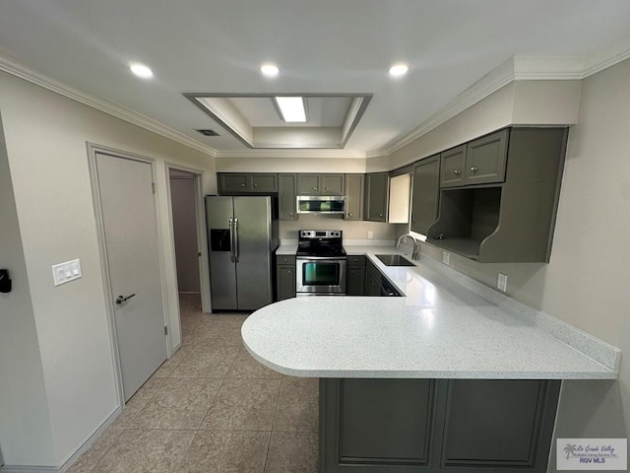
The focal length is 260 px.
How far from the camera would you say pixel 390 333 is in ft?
4.75

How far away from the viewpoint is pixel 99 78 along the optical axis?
1533mm

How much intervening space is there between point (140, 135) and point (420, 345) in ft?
8.85

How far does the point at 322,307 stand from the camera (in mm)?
1760

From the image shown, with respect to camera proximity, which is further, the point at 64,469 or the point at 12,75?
the point at 64,469

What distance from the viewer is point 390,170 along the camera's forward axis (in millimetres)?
3557

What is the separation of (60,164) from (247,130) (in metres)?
2.09

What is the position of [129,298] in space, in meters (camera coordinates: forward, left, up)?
(2.14, 1.53, -0.51)

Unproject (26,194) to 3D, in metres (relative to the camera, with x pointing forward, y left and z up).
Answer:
(1.38, 1.54, 0.22)

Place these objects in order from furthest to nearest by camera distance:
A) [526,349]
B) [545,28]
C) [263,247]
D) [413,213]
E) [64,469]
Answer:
1. [263,247]
2. [413,213]
3. [64,469]
4. [526,349]
5. [545,28]

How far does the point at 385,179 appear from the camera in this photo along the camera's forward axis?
359 centimetres

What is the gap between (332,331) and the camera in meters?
1.46

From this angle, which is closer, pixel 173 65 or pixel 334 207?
pixel 173 65

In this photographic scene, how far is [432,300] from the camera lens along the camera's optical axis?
6.44 ft

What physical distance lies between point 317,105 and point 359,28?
1693 millimetres

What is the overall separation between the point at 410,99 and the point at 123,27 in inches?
65.4

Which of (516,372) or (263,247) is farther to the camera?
(263,247)

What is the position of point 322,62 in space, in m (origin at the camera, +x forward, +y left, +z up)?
(1.36, -0.04, 0.91)

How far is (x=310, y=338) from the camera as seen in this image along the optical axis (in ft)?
4.52

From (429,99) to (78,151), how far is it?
7.83ft

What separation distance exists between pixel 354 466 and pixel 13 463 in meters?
2.09

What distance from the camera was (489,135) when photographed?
152cm

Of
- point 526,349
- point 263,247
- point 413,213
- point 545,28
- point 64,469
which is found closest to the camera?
point 545,28
